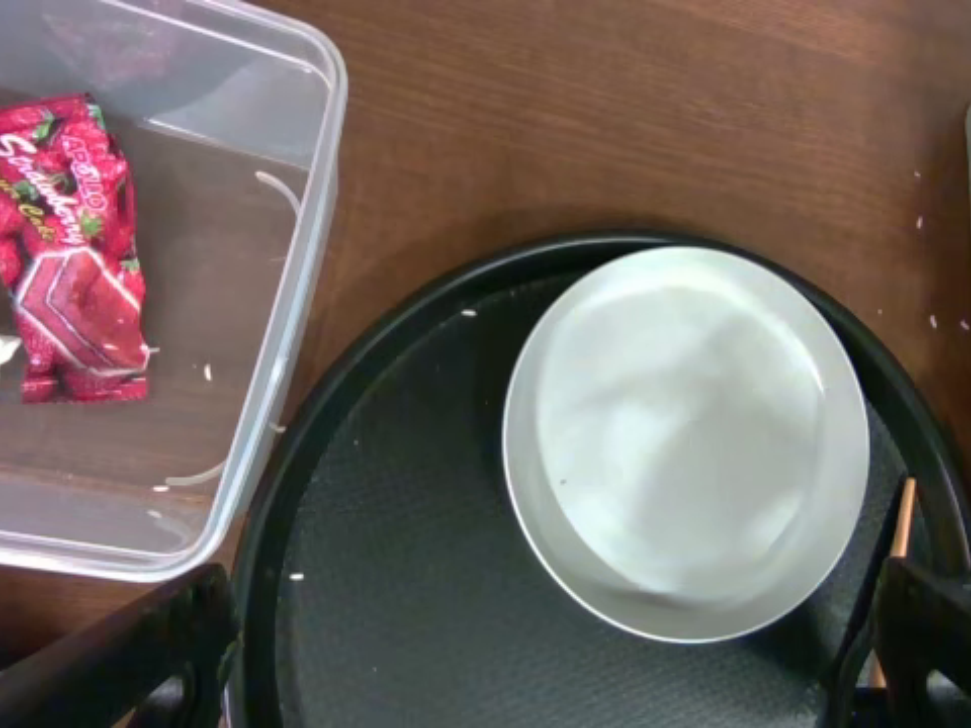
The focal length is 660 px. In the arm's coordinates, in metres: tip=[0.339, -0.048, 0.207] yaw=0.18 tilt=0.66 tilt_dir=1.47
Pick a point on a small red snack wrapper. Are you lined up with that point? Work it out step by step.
Small red snack wrapper: pixel (47, 170)
Spot straight below the gripper: (455, 516)
Gap right in the image: about -0.178 m
Gap up in the image: about 0.142 m
Image right, in the arm's axes = (cos(yaw), sin(yaw)) = (cos(0.18), sin(0.18)) = (0.984, 0.179)
Image up, in the arm's axes = (-sin(yaw), cos(yaw)) = (-0.179, 0.984)
Move = gap right * image right + gap up * image up = -0.178 * (0.984, 0.179) + 0.142 * (-0.179, 0.984) = (-0.201, 0.108) m
Target = tip + move = (0.339, -0.048) + (-0.201, 0.108) = (0.138, 0.060) m
Length of the move = sqrt((-0.201)^2 + 0.108^2) = 0.228 m
Lined up (within 0.02 m)? 0.228 >= 0.02, so no
